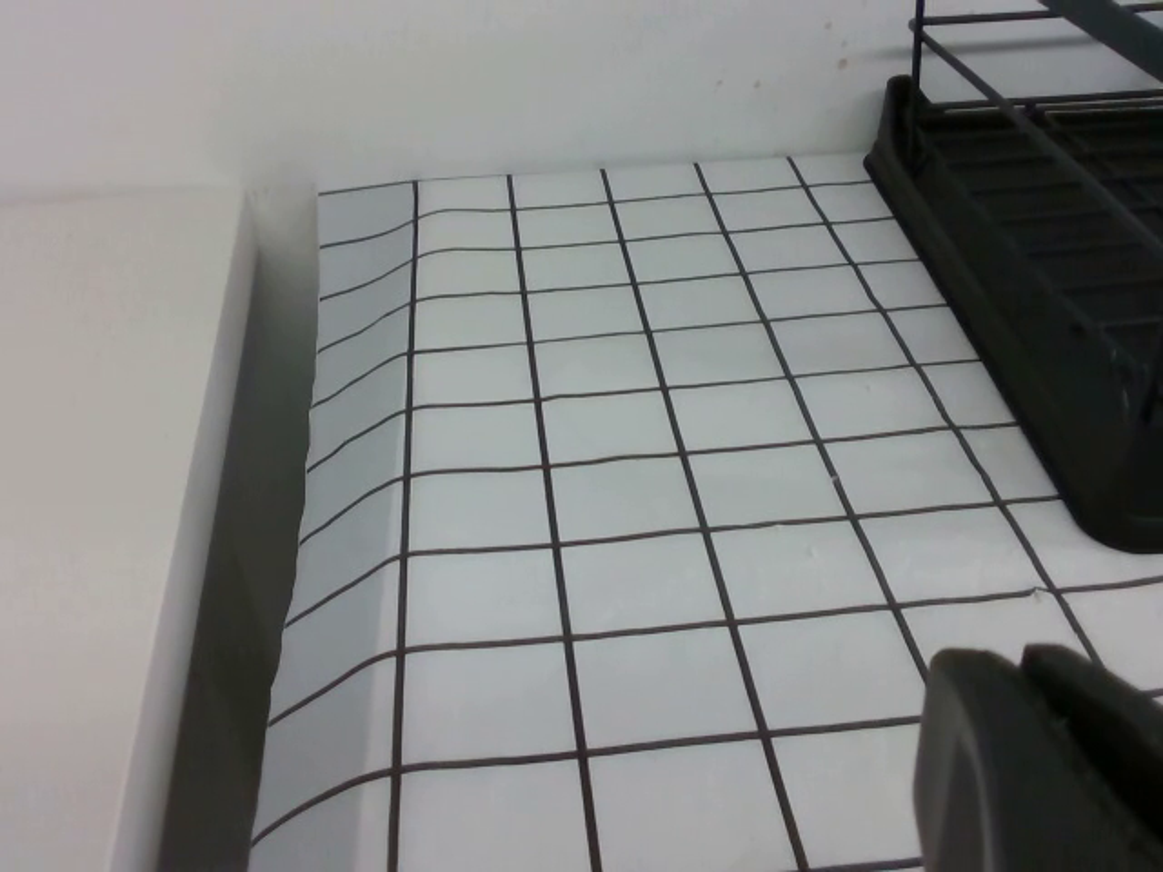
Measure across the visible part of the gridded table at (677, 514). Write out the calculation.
True size ≈ 25.9 cm
Opposite edges: (306, 514), (1065, 514)
Size in pixels = 1065 - 306 = 759 px
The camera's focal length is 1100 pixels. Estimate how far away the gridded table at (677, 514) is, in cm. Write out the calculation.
Distance from the camera = focal length × true size / size in pixels = 1100 × 25.9 / 759 = 37.5 cm
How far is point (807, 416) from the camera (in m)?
0.422
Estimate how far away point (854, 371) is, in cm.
44.5
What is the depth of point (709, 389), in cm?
43.6
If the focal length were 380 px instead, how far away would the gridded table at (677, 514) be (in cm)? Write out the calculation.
Distance from the camera = focal length × true size / size in pixels = 380 × 25.9 / 759 = 13.0 cm
